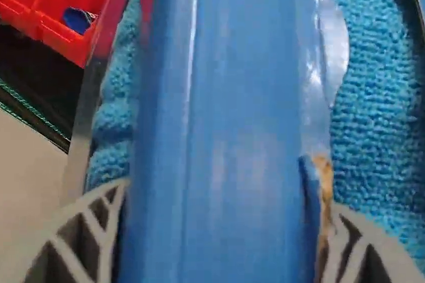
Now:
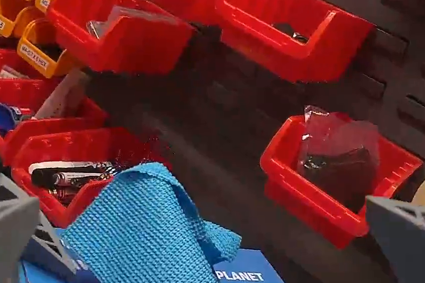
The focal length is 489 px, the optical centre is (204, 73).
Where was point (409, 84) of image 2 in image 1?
out of view
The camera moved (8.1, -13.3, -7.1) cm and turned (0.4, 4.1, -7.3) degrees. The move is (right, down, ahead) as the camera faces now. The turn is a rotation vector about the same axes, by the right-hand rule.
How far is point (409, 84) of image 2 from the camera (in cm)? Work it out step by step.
Match in image 1: out of view, so can't triangulate
Estimated depth ≈ 50.6 cm
